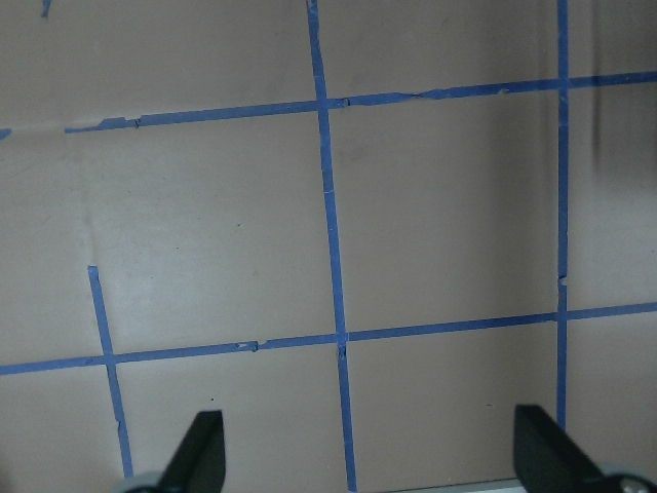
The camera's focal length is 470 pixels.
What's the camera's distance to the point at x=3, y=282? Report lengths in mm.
482 millimetres
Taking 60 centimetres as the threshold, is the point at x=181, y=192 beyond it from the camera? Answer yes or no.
no
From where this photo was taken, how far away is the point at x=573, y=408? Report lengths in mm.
531 millimetres
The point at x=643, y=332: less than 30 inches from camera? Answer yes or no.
yes
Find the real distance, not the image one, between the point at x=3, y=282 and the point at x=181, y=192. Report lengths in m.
0.21 metres
